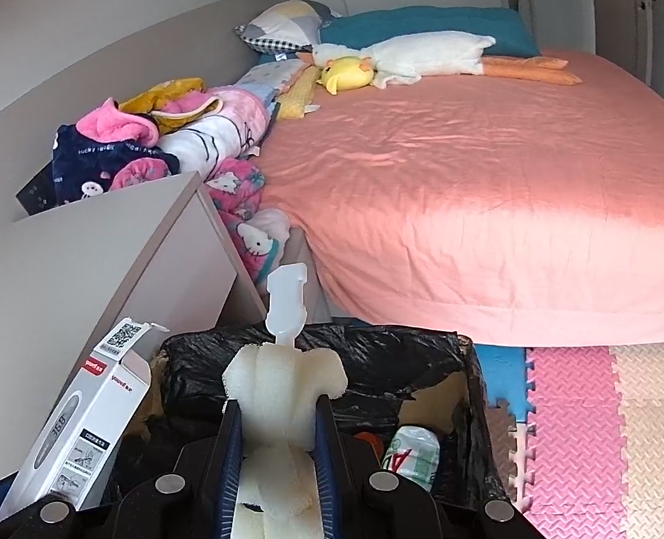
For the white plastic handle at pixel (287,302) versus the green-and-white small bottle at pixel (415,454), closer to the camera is the white plastic handle.
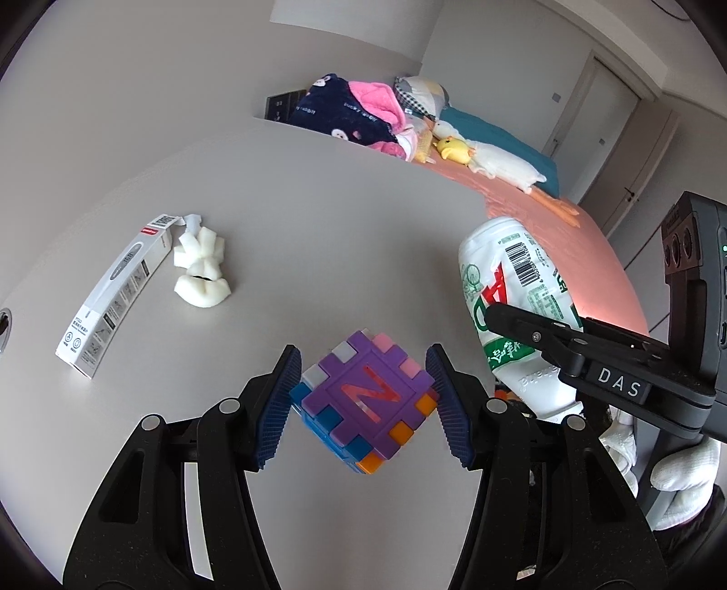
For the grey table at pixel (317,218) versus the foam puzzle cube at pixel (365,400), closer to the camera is the foam puzzle cube.
